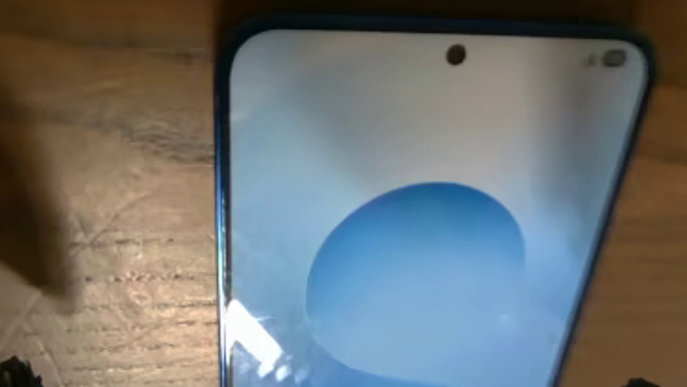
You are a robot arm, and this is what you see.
Distance from the surface at (x=523, y=4) to the surface at (x=330, y=91)? Answer in a sentence.

Between the surface at (x=330, y=91) and the surface at (x=523, y=4), the distance is 38 millimeters.

Checking: how far is the surface at (x=330, y=91) from my camera right now? Answer in a sentence.

In this image, the depth of the surface at (x=330, y=91) is roughly 95 millimeters.

Roughly how far is the surface at (x=389, y=313) from the surface at (x=450, y=58) in the actual scene? Answer in a sentence.

The surface at (x=389, y=313) and the surface at (x=450, y=58) are 50 millimeters apart.

